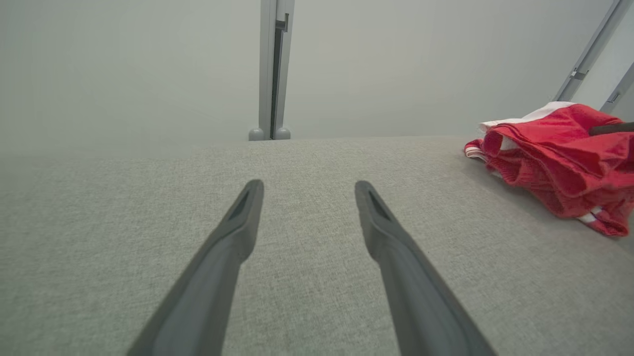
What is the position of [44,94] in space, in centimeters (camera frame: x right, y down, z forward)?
(-54.5, -15.3, 46.0)

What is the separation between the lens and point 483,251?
201 millimetres

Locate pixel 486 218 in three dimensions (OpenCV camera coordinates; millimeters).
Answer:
(169, 48, 238)

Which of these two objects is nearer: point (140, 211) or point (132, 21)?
point (140, 211)

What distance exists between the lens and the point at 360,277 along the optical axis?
0.168 metres

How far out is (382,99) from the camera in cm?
71.3

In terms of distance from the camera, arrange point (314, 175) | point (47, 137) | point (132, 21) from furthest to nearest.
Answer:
point (47, 137), point (132, 21), point (314, 175)

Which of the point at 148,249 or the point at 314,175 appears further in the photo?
the point at 314,175

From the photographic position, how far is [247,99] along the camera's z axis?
59.6cm

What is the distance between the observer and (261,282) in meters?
0.157

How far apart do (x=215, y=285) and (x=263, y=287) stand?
0.334 ft

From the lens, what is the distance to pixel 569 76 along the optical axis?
2.874ft

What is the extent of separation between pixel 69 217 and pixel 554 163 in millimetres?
461

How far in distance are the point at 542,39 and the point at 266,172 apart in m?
1.012

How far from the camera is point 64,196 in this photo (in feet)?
0.669

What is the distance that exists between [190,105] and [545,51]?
1.106 meters

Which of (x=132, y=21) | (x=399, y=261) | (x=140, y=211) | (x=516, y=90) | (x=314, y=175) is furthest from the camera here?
(x=516, y=90)

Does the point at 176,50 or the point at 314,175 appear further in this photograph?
the point at 176,50

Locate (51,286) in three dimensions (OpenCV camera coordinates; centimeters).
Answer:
(-16.0, 7.1, 13.8)

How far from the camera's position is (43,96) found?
0.461m

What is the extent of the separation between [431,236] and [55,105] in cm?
71.8

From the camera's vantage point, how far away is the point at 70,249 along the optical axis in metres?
0.160

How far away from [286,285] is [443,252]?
0.127 meters
